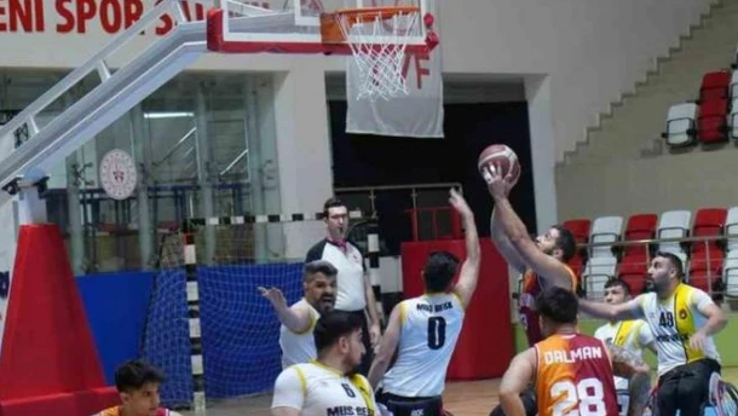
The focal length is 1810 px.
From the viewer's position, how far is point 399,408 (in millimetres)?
9296

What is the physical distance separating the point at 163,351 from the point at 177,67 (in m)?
7.76

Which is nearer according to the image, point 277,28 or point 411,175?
point 277,28

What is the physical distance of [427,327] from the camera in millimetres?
9327

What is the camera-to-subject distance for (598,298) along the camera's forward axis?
19.8 m

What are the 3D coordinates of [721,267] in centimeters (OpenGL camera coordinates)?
(377, -64, -1916)

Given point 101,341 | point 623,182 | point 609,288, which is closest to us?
point 609,288

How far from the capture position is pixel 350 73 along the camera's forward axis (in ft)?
42.4

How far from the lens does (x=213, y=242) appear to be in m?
18.8

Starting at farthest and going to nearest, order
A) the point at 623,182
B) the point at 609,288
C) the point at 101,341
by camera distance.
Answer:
the point at 623,182
the point at 101,341
the point at 609,288

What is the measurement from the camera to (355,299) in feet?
36.5

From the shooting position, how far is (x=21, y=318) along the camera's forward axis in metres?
10.9

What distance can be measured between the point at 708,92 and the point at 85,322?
12.2 meters

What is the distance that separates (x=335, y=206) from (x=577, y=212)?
11007 mm

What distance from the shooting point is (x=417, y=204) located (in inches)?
941

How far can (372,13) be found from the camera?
11471 millimetres

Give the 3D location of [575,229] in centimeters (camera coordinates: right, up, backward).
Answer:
(243, -25, -2123)

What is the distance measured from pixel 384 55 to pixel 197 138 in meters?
7.72

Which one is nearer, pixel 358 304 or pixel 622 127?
pixel 358 304

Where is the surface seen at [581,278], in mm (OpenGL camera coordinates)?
(2361, -788, -20013)

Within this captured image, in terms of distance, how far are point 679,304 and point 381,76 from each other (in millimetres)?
2483

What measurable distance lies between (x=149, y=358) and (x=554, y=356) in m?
11.0

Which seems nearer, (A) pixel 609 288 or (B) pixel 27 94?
(A) pixel 609 288
